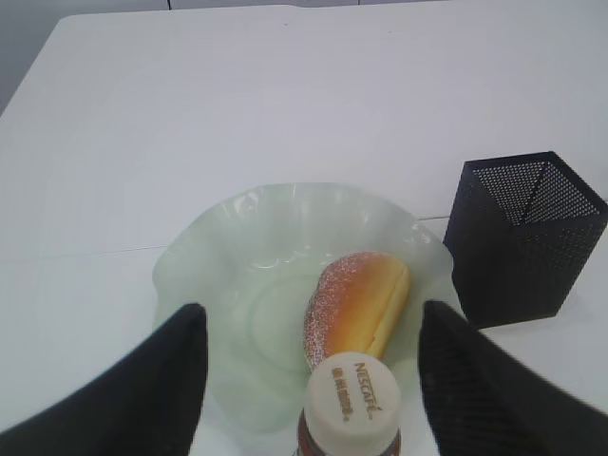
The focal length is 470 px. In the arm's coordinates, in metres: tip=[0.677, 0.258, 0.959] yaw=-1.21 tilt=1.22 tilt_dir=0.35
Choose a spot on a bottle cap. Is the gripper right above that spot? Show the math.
Bottle cap: at (354, 393)
Spot straight below the gripper: (307, 418)
Gap right in the image: about 0.015 m
Gap up in the image: about 0.007 m
Image right, in the arm's axes = (cos(yaw), sin(yaw)) = (cos(-1.21), sin(-1.21)) = (0.353, -0.936)
Image up, in the arm's axes = (-sin(yaw), cos(yaw)) = (0.936, 0.353)
Move = gap right * image right + gap up * image up = 0.015 * (0.353, -0.936) + 0.007 * (0.936, 0.353) = (0.012, -0.012) m
New position = tip + move = (0.677, 0.258) + (0.012, -0.012) = (0.689, 0.246) m
Distance to move = sqrt(0.012^2 + (-0.012)^2) = 0.017 m
Lined up (within 0.02 m)? 0.017 < 0.02, so yes
